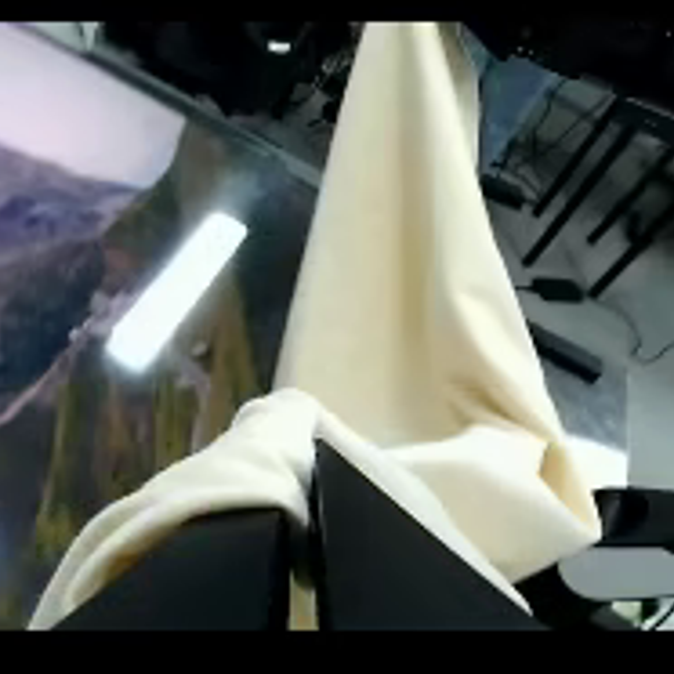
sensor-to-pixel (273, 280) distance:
1.000 metres.
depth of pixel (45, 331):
0.793 metres.
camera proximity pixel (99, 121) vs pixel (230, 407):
Pixel (230, 407).
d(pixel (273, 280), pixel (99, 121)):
0.305 metres.
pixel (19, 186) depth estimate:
0.920 metres.
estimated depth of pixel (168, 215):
0.993 metres.
